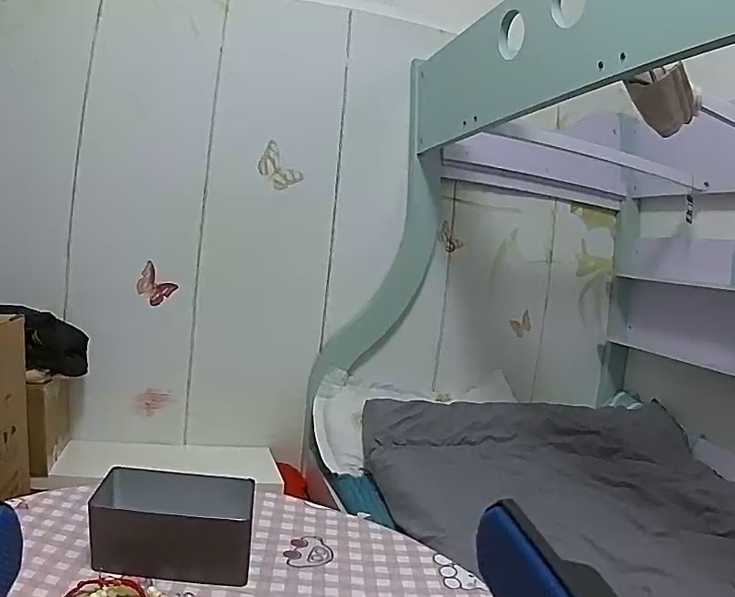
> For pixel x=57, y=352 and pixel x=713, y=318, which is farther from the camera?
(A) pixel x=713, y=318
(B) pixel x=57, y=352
(A)
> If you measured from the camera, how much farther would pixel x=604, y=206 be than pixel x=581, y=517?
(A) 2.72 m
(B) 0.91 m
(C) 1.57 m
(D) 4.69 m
(B)
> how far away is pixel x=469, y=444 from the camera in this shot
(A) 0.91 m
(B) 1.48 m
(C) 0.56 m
(B)
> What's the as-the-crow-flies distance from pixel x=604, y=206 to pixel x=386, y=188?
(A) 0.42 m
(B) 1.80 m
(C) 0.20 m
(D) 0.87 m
(D)
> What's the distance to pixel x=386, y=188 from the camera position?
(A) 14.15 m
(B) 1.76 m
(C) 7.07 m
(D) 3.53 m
(B)
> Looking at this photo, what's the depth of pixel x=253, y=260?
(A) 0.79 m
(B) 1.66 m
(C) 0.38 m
(B)
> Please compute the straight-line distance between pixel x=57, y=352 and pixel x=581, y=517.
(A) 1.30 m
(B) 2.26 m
(A)
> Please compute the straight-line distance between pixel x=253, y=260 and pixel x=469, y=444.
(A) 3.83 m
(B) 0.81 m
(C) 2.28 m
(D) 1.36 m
(B)
